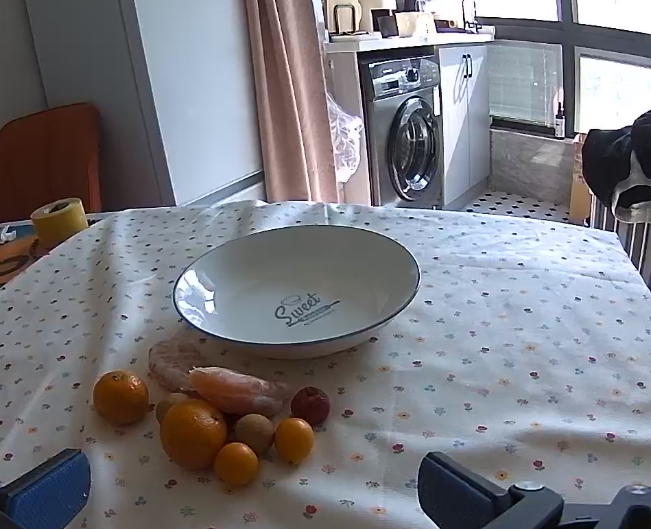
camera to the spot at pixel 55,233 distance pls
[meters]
0.654 meters
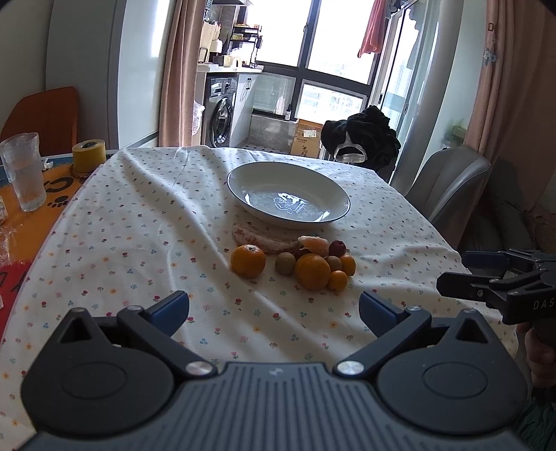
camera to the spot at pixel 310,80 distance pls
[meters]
2.492 meters
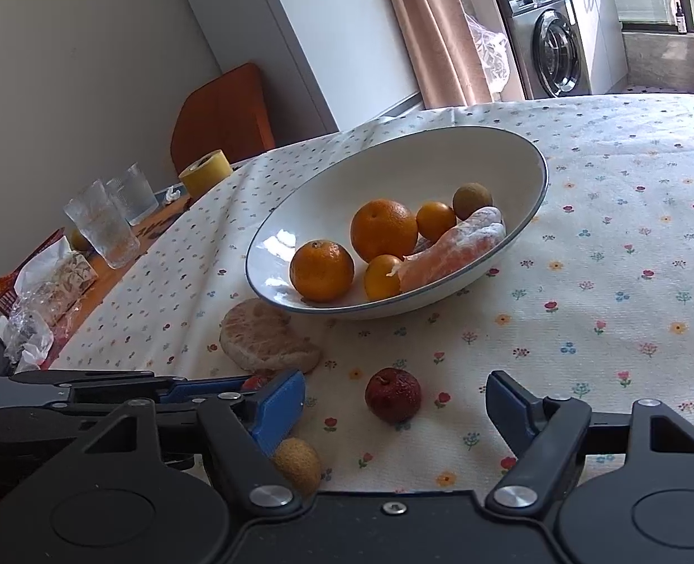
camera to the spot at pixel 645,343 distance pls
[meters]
0.149 meters
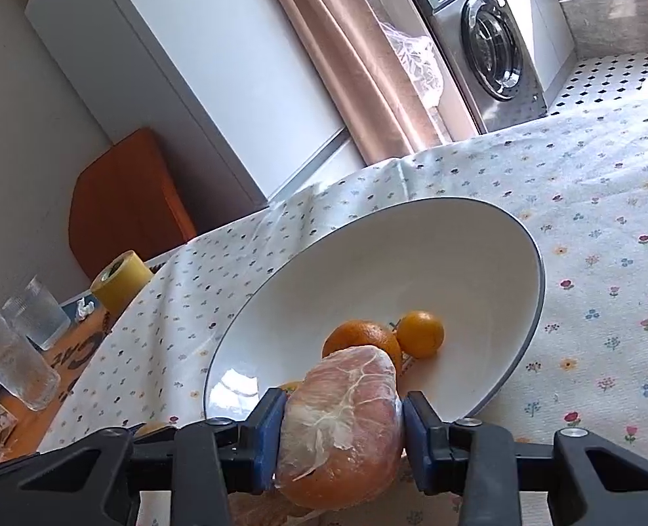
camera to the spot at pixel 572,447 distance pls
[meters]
0.077 meters
